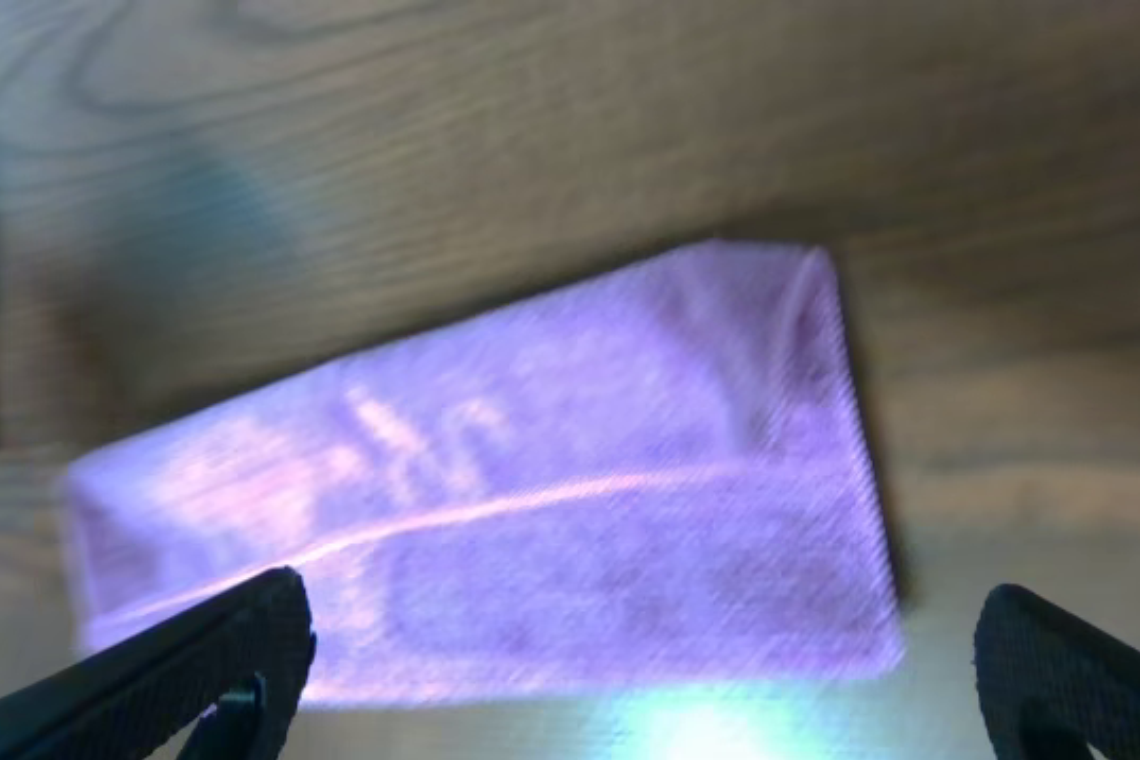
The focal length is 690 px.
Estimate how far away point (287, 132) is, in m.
0.28
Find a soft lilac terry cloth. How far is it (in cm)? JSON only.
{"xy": [557, 495], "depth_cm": 21.6}
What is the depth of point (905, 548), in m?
0.18
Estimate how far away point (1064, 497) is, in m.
0.17
